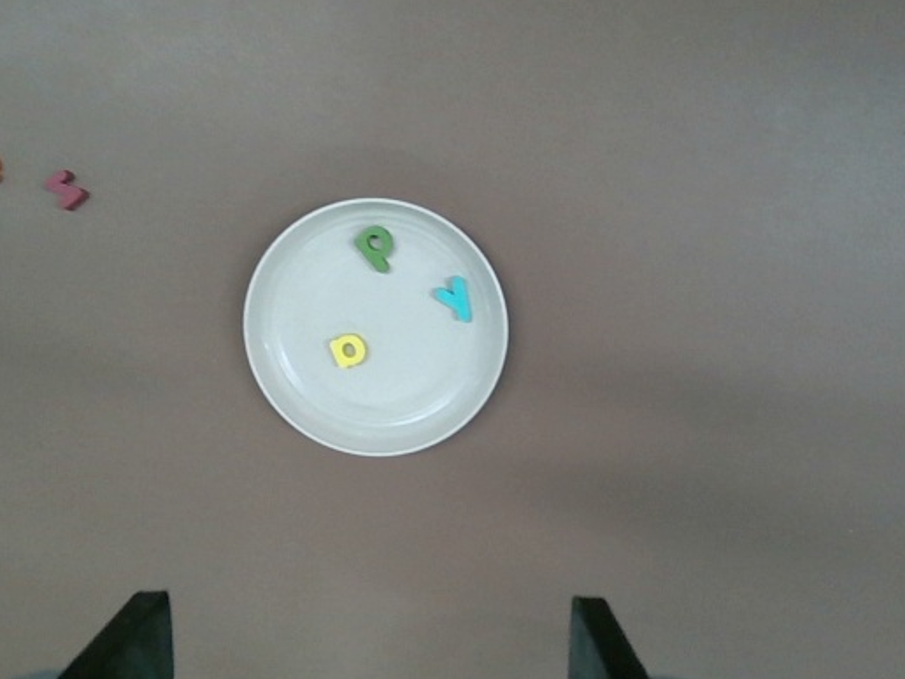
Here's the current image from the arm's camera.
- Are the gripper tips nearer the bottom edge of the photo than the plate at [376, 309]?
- yes
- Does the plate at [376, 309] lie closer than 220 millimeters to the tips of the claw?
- no
